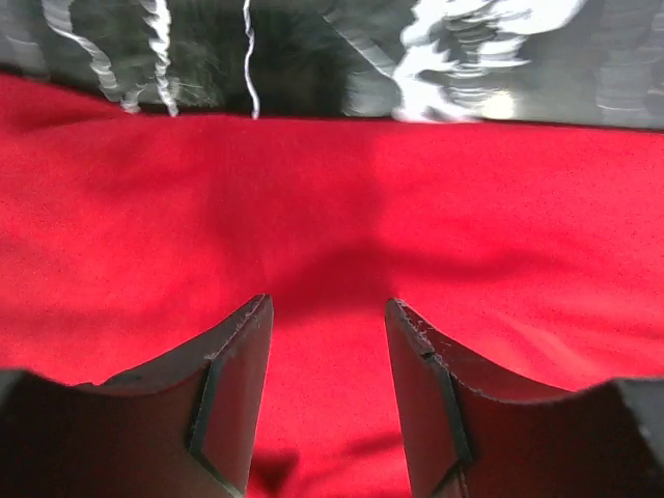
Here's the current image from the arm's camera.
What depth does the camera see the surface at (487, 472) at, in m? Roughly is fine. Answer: 0.06 metres
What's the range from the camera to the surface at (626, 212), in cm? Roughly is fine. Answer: 17 centimetres
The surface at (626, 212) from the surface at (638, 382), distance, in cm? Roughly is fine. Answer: 17 centimetres
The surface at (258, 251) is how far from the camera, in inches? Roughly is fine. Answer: 6 inches
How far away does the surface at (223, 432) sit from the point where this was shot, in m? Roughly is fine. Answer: 0.08 metres
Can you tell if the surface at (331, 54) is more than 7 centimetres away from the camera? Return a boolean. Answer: true
